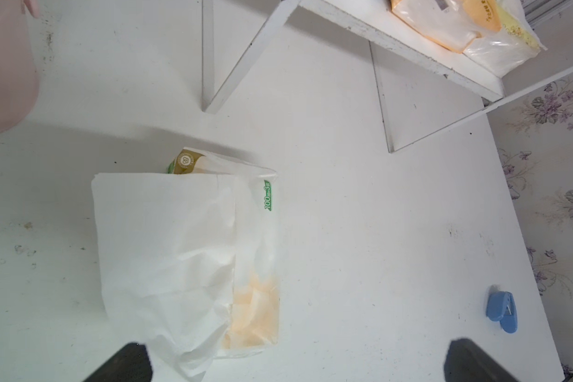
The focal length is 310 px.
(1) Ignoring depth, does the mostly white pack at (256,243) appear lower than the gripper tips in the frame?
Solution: No.
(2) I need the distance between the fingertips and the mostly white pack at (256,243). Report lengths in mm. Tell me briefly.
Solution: The gap is 162 millimeters.
